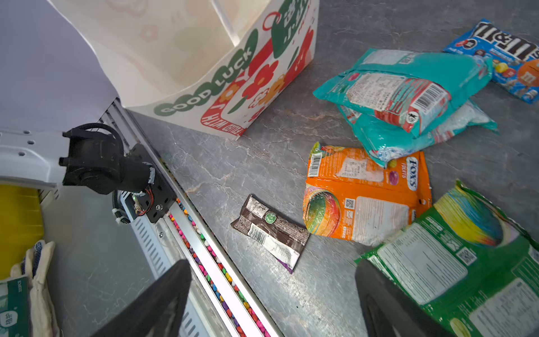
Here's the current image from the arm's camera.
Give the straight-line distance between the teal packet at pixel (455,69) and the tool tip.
28.0 centimeters
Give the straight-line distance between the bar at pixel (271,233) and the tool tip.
18.8 centimeters
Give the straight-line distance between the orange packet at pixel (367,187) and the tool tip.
18.9 centimeters
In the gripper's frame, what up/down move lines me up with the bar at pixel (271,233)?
12.4 centimeters down
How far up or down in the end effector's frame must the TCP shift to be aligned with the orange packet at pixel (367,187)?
4.6 centimeters down
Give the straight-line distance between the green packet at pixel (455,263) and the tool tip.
21.2 centimeters
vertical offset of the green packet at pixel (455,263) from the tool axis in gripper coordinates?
8.2 centimeters down
